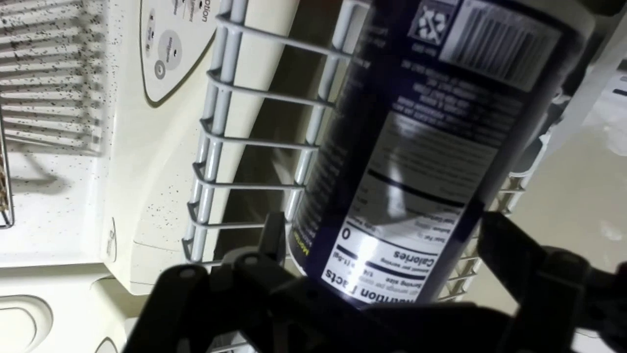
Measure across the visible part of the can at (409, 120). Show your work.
True span ≈ 7.3 cm
Edge pixels: (343, 82), (506, 176)
Span in pixels = √((506 - 343)² + (176 - 82)²) = 188 px
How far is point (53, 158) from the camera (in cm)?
41.7
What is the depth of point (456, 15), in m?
0.112
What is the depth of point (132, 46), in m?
0.380
